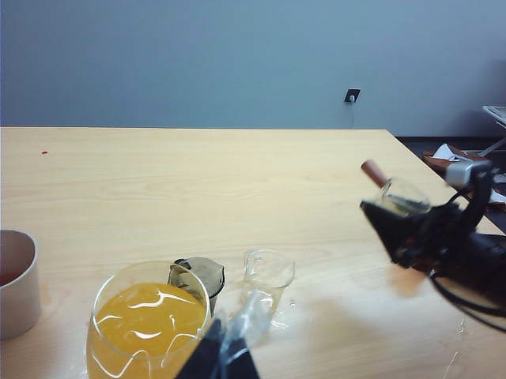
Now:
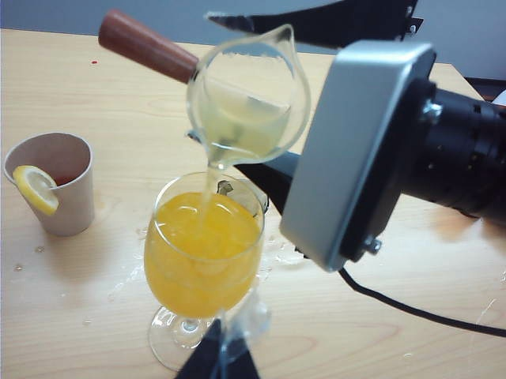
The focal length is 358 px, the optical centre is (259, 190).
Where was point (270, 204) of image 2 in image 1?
[226, 278]
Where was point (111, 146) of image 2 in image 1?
[61, 235]
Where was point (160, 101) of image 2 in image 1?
[112, 185]
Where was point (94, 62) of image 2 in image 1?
[44, 153]
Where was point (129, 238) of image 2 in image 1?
[78, 334]
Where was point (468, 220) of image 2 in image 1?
[421, 274]
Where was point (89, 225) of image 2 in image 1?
[34, 324]
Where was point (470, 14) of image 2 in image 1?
[400, 82]
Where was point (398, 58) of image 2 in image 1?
moved
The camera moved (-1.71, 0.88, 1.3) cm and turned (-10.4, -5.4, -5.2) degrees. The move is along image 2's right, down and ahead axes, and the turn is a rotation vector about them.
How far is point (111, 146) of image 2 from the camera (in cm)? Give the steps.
Same point in image 1: (61, 235)
Lens distortion: small
With the camera's turn undone = (61, 235) rotated by (10.4, 5.4, 5.2) degrees = (103, 153)
Parallax in x = 103 - 111 = -8 px, too small to triangulate
Depth by eye: about 48.8 cm
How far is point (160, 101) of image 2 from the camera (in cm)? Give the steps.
Same point in image 1: (112, 185)
Lens distortion: small
With the camera's turn undone = (112, 185) rotated by (10.4, 5.4, 5.2) degrees = (151, 109)
Parallax in x = 151 - 160 = -9 px, too small to triangulate
Depth by eye: about 56.9 cm
